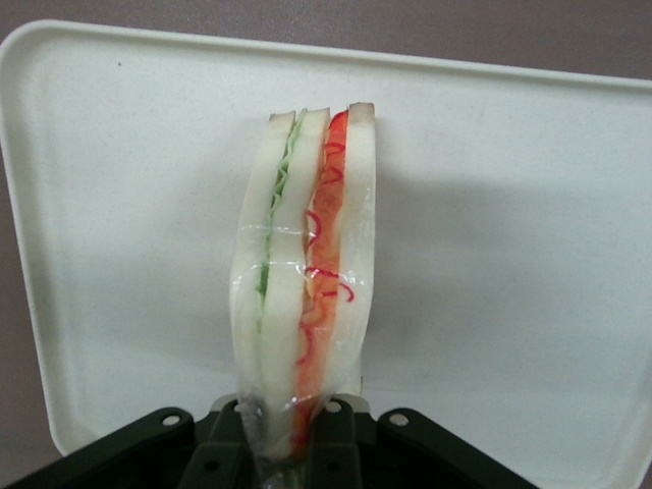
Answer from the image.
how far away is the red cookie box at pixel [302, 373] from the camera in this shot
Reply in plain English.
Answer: I'd need a view that shows the red cookie box, and this one doesn't.
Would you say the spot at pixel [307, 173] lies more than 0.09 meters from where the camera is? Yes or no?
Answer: Yes
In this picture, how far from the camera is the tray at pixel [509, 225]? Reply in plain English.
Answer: It's 0.212 meters away.
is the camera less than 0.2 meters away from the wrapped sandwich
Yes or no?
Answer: Yes
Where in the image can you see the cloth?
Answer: I'd need a view that shows the cloth, and this one doesn't.
